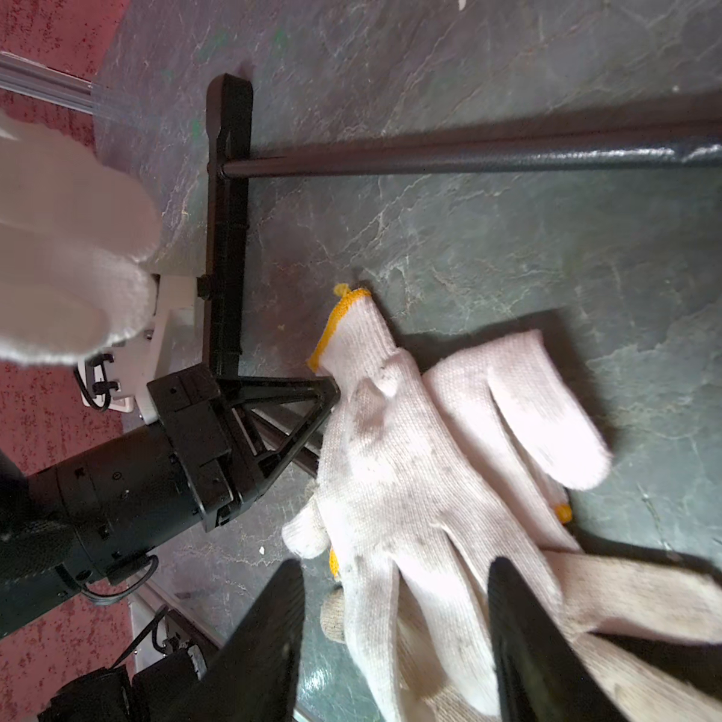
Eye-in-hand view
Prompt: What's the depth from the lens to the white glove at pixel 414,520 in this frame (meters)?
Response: 0.177

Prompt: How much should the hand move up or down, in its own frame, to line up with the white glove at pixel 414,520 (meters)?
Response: down 0.052

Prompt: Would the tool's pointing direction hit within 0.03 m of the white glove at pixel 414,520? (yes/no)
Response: No.

